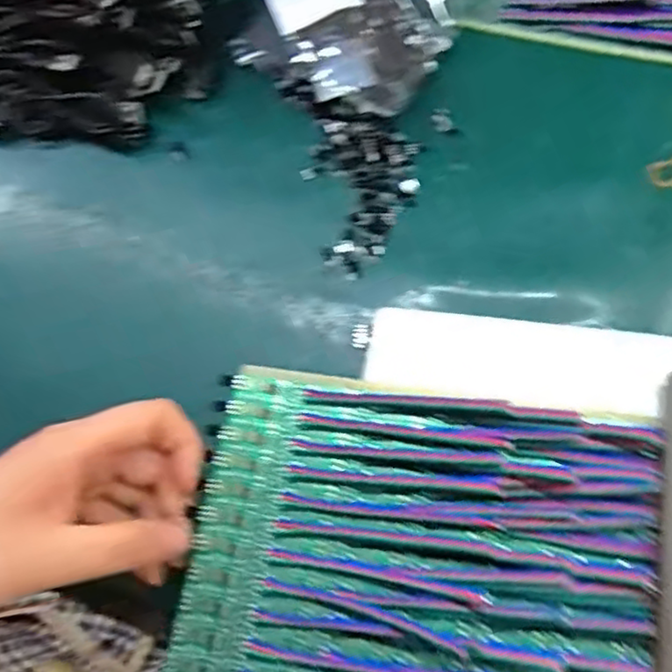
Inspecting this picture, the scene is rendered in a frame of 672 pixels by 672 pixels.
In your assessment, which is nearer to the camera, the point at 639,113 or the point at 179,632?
the point at 179,632

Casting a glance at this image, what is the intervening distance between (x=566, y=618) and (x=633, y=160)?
0.834 ft

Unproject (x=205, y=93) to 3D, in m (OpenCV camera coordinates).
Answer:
(-0.075, -0.152, 0.452)

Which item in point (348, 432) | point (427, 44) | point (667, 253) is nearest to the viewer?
point (348, 432)

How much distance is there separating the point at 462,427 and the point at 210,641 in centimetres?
13.6

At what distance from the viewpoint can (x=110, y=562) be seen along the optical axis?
28.6 centimetres

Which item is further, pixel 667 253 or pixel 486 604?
pixel 667 253

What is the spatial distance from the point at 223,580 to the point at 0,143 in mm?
312

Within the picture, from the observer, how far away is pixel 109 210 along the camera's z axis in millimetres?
449

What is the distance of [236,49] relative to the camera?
17.53 inches

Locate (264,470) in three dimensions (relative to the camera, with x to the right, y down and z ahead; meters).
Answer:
(-0.028, 0.060, 0.316)

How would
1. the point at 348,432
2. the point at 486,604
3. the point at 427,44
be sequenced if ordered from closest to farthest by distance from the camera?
the point at 486,604, the point at 348,432, the point at 427,44

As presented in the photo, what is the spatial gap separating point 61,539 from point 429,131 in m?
0.28

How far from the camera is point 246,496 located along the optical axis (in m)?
0.31

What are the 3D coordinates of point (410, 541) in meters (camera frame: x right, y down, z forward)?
(0.034, 0.088, 0.290)

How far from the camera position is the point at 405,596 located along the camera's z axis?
28.3cm

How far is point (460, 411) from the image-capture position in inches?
11.80

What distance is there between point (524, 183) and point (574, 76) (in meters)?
0.08

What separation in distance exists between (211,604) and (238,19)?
13.38 inches

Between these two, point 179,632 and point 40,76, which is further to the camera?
point 40,76

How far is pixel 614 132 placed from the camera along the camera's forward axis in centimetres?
37.4

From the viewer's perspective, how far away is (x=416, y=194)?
0.39m

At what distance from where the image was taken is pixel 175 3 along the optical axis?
0.43 meters
